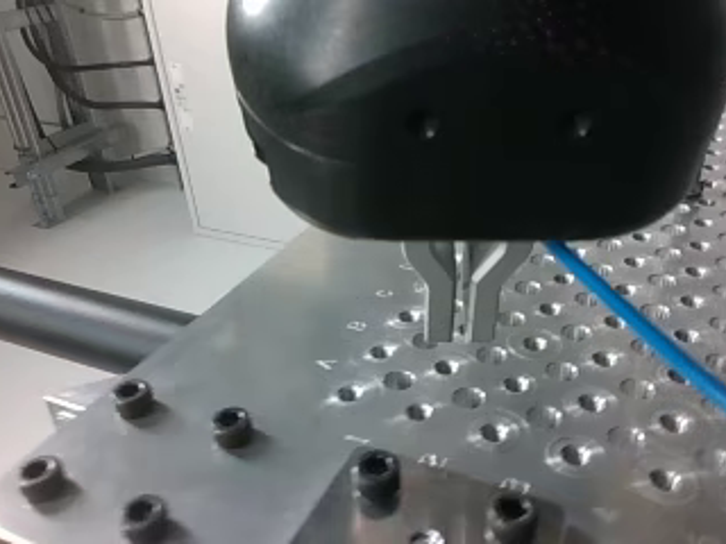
How far away does the point at (162, 320) sit from the point where this was shot? (Unit: meters) Number only.
Answer:
0.27
depth of the point at (17, 211)
(Unit: meters) Number only.
Answer:
1.98
Next, the distance between the point at (10, 155) and the point at (17, 211). (Unit: meters) Number only.
Answer:
0.36
